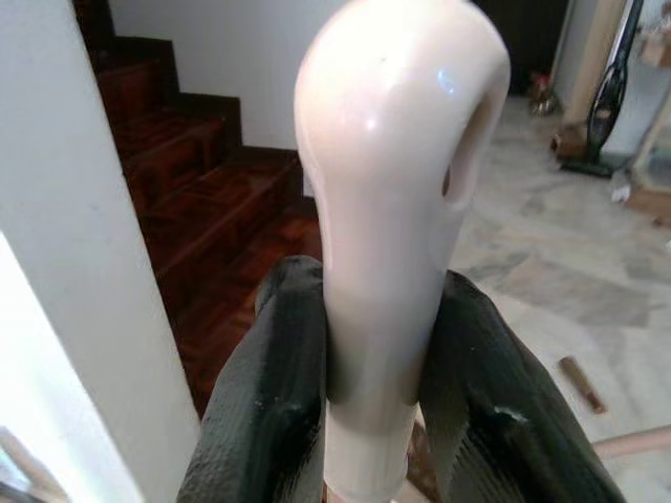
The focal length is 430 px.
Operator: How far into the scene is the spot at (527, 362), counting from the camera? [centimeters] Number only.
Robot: 6.2
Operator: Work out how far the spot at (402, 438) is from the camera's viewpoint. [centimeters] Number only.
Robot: 9.3
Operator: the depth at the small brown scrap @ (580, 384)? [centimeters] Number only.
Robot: 101.7
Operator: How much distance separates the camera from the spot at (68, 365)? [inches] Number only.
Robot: 18.1
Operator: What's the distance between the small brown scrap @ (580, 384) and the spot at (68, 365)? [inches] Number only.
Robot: 41.4
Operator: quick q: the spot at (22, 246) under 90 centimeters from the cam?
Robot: Yes
